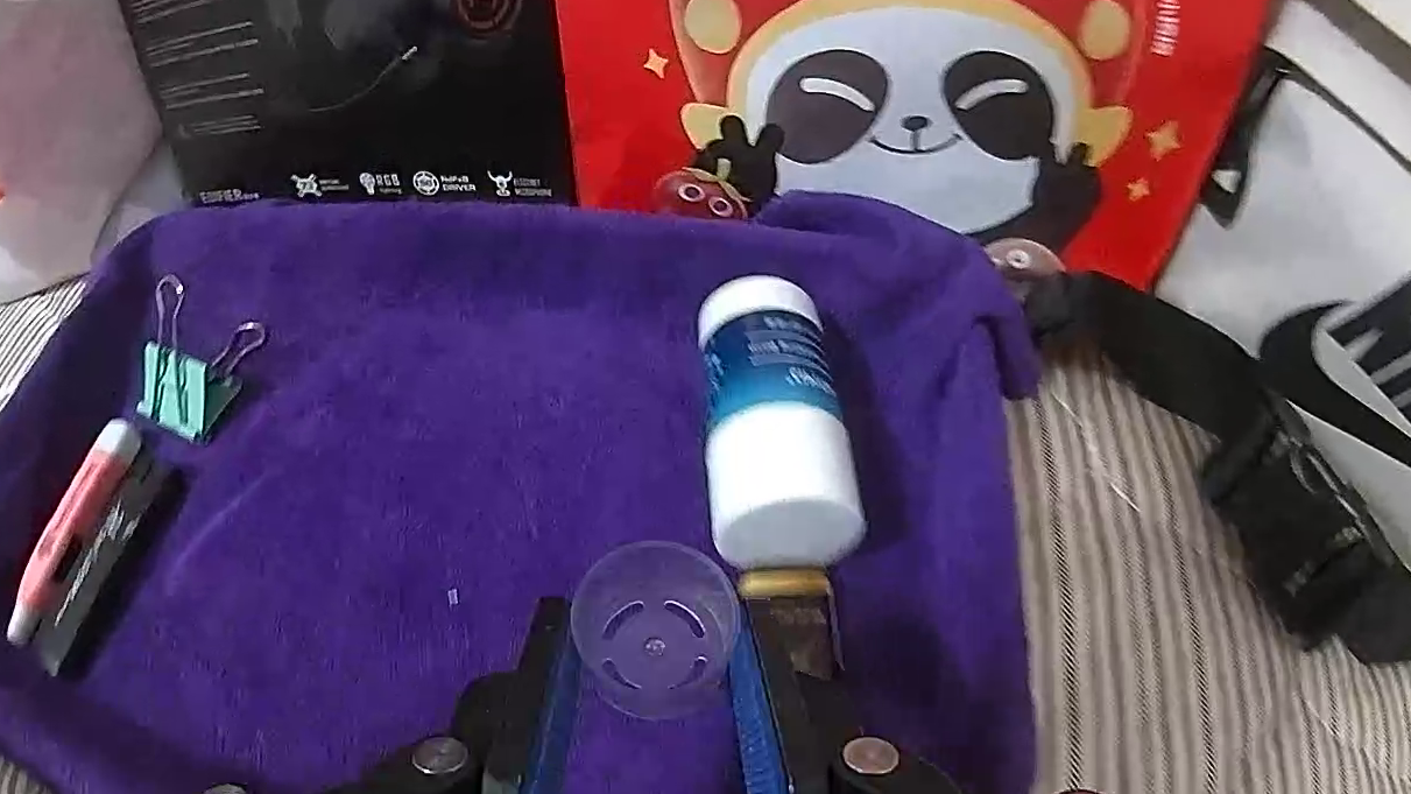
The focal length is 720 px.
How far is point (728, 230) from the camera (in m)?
0.21
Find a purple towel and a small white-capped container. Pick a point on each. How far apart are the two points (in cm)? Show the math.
Purple towel: at (474, 399), depth ≈ 21.9 cm
Small white-capped container: at (778, 457), depth ≈ 16.2 cm
Gap across the image ≈ 8.6 cm
Depth gap = 21.9 − 16.2 = 5.7 cm
Total distance = √(gap across the image² + depth gap²) = √(8.6² + 5.7²) = 10.3 cm
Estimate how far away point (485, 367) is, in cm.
22.7
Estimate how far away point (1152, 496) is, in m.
0.19
